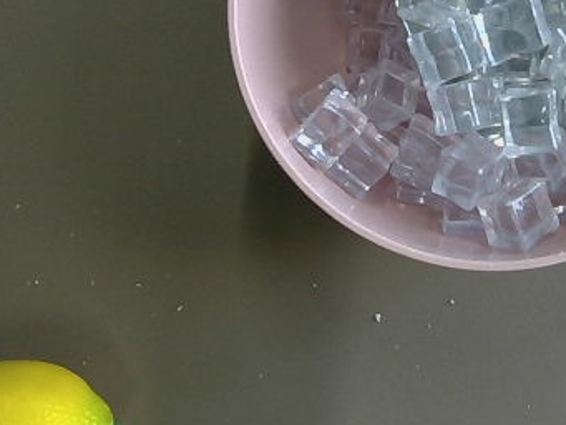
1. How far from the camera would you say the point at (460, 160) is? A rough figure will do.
12 in.
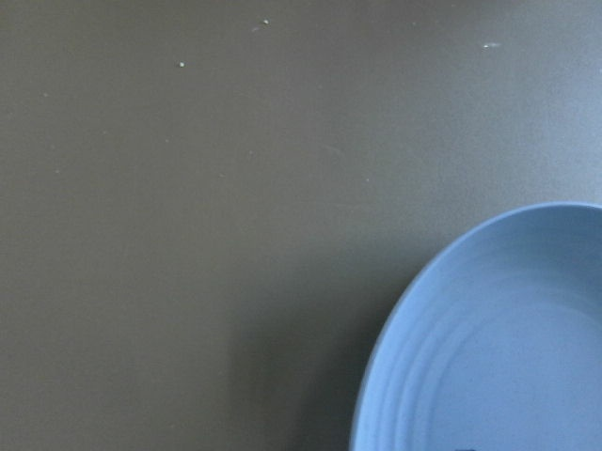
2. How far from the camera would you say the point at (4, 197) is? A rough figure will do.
7 in.
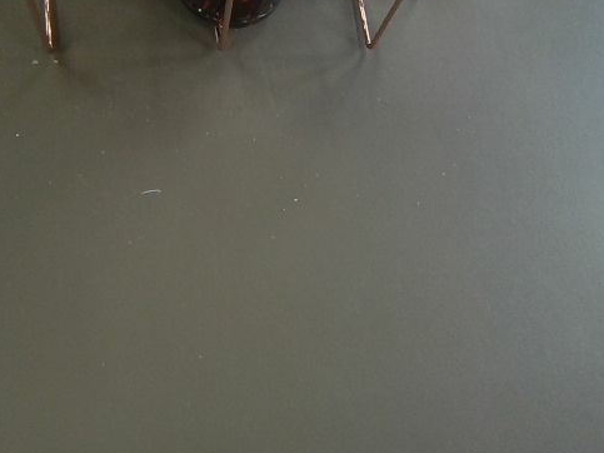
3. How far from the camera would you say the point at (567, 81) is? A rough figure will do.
15 in.
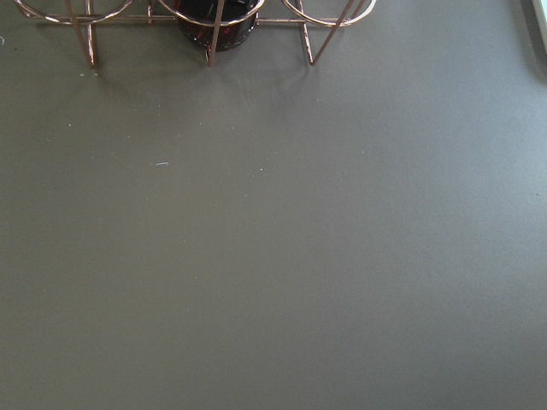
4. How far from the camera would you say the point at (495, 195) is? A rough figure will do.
15 in.
